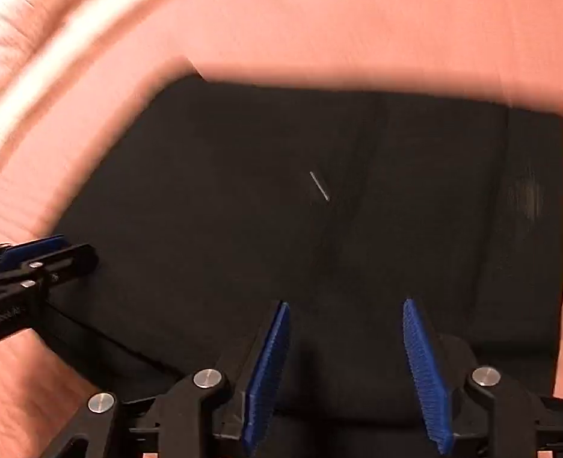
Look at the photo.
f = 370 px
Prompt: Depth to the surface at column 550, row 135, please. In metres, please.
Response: 0.183 metres.

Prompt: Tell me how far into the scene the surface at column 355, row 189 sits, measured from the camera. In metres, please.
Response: 0.206 metres.

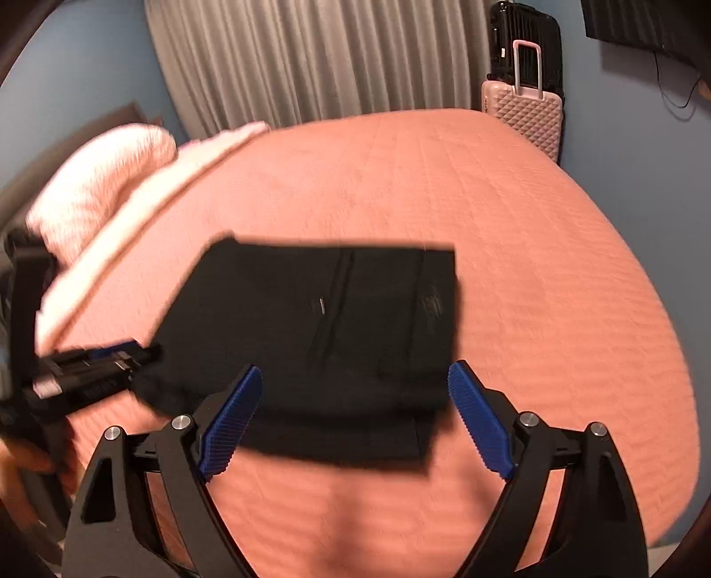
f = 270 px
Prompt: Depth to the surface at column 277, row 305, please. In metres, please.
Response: 0.293 metres.

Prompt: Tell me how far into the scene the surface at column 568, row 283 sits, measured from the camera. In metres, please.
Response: 0.249 metres.

